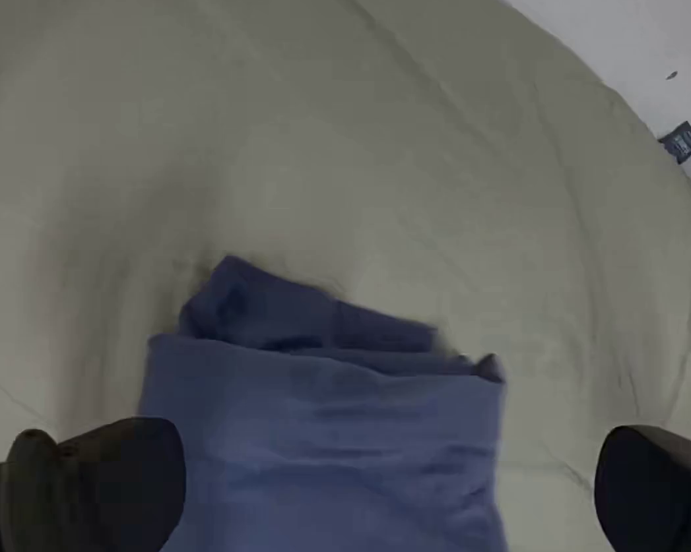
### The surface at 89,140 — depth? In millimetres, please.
221 millimetres

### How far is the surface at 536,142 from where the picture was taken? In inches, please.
18 inches

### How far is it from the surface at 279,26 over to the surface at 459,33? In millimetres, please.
319 millimetres

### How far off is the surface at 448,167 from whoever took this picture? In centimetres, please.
35 centimetres

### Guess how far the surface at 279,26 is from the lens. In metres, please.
0.33 metres

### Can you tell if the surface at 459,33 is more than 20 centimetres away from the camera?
Yep

